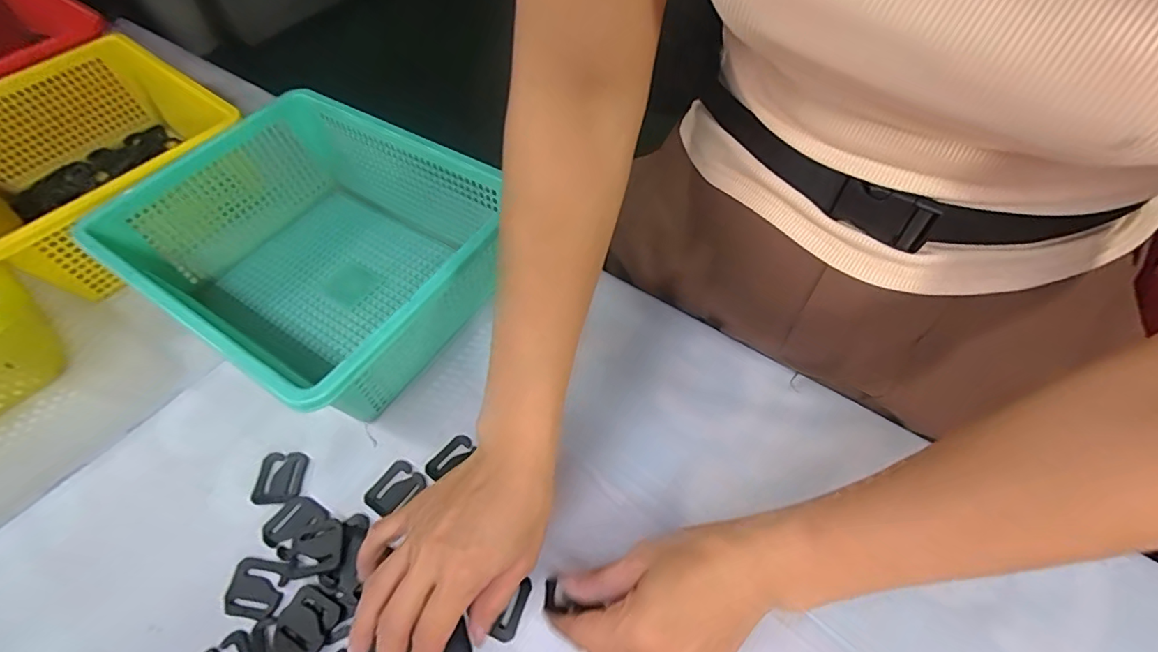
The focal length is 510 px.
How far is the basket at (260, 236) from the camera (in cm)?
45.6
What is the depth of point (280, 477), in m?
0.39
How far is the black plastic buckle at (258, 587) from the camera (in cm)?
34.7
